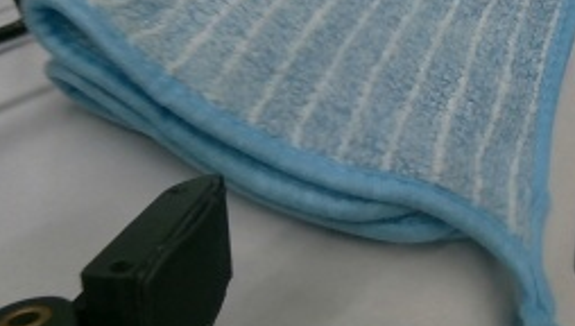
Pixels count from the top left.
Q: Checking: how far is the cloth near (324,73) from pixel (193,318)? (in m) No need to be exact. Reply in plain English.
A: Just about 0.10 m.
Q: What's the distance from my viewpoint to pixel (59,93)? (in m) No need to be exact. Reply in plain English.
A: About 0.17 m from the camera.
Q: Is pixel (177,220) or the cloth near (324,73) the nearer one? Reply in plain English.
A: Should be pixel (177,220).
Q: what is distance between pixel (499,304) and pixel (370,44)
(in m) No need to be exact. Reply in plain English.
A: I get 0.10 m.
